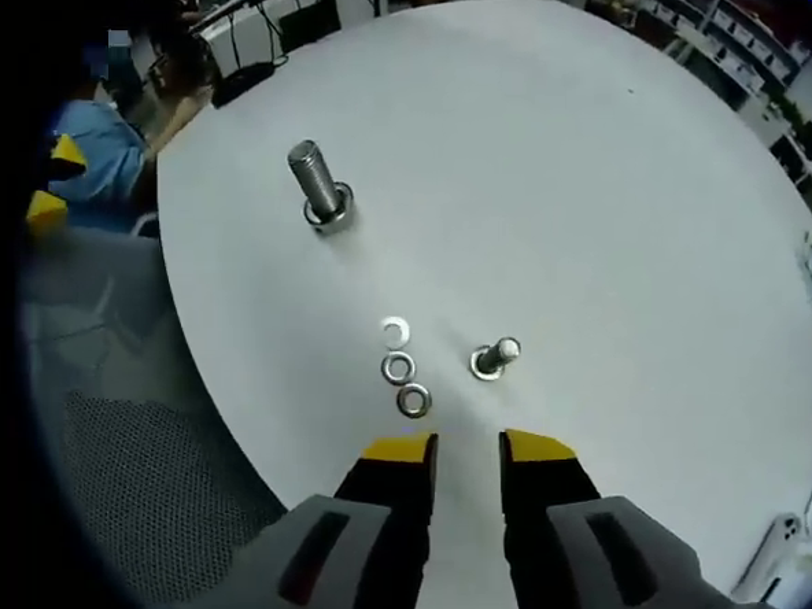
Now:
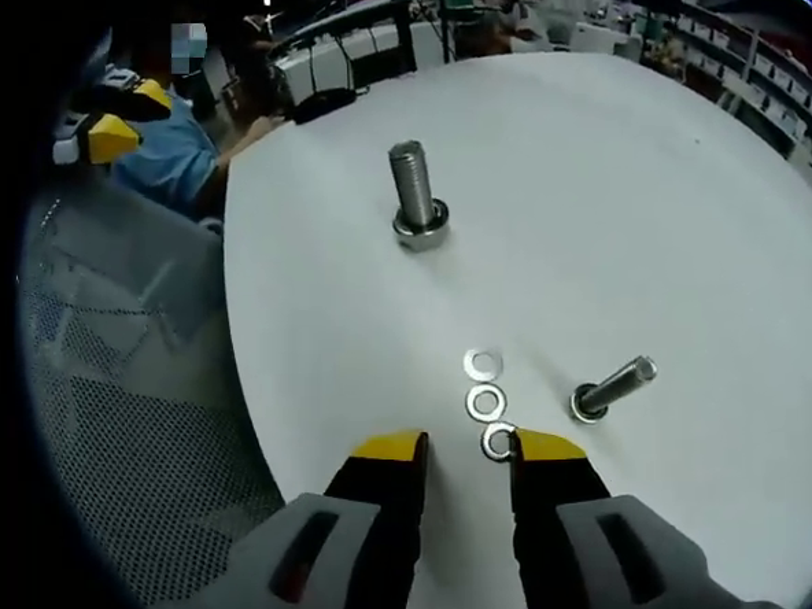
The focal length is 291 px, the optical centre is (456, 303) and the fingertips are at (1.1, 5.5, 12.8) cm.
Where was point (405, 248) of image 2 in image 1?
[318, 233]
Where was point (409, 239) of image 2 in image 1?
[320, 225]
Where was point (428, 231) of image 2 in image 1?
[337, 216]
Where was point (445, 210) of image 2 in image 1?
[349, 193]
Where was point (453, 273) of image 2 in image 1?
[362, 252]
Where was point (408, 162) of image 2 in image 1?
[306, 164]
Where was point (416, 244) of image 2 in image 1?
[327, 229]
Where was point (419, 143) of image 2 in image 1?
[316, 145]
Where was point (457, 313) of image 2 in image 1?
[367, 290]
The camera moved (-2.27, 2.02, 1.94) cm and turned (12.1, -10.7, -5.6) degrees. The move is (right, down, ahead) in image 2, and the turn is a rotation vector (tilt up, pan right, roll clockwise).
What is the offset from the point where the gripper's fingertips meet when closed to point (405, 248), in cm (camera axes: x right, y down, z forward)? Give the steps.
In image 1: (318, 233)
Lens distortion: too large to triangulate
Depth by eye ≈ 18.5 cm
Right of the camera = (x - centre x) × depth / focal length = (405 - 456) × 18.5 / 291 = -3.2 cm
Down from the camera = (y - centre y) × depth / focal length = (248 - 303) × 18.5 / 291 = -3.5 cm
From the fingertips = (right, down, depth) - fingertips = (-3.2, -3.5, 18.5) - (1.1, 5.5, 12.8) = (-4.3, -9.0, 5.7) cm
Between the fingers? no
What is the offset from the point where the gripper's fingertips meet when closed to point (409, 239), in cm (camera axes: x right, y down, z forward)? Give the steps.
In image 1: (320, 225)
Lens distortion: too large to triangulate
Depth by eye ≈ 17.3 cm
Right of the camera = (x - centre x) × depth / focal length = (409 - 456) × 17.3 / 291 = -2.8 cm
Down from the camera = (y - centre y) × depth / focal length = (239 - 303) × 17.3 / 291 = -3.8 cm
From the fingertips = (right, down, depth) - fingertips = (-2.8, -3.8, 17.3) - (1.1, 5.5, 12.8) = (-3.9, -9.3, 4.5) cm
Between the fingers? no
